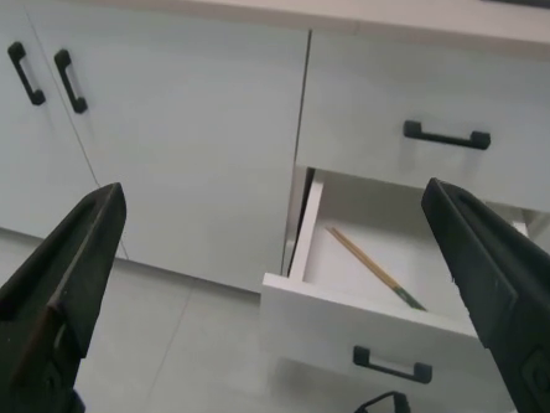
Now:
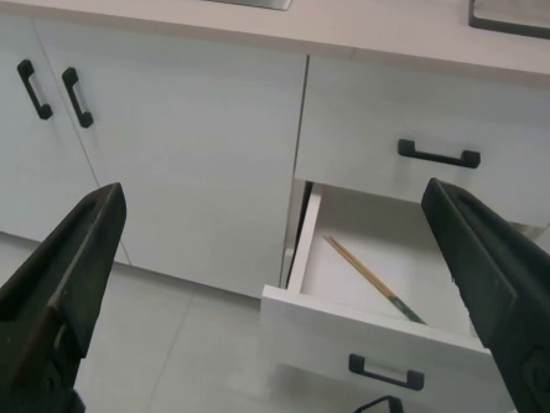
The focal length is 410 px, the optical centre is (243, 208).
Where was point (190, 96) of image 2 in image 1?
[187, 77]
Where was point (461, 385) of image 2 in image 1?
[471, 377]
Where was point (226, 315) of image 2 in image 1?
[225, 311]
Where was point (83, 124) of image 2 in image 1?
[77, 110]
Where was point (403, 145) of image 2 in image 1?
[409, 127]
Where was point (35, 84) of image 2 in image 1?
[27, 68]
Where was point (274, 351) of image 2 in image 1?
[275, 344]
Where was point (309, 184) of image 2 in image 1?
[310, 170]
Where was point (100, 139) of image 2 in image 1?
[95, 126]
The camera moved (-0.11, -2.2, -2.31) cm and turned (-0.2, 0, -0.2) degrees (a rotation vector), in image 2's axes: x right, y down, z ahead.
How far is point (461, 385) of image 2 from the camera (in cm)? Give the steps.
Same point in image 1: (471, 377)
Lens distortion: small
With the camera's turn undone = (471, 377) rotated by (0.2, 0, 0.2) degrees = (470, 376)
Disparity in x = 470 - 461 = 9 px, too small to triangulate
Estimated depth ≈ 56.8 cm
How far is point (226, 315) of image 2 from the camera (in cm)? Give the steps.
Same point in image 1: (225, 311)
Lens distortion: small
With the camera's turn undone = (225, 311) rotated by (0.2, 0, 0.2) degrees = (225, 309)
Disparity in y = 309 - 315 = -6 px, too small to triangulate
Estimated depth ≈ 108.1 cm
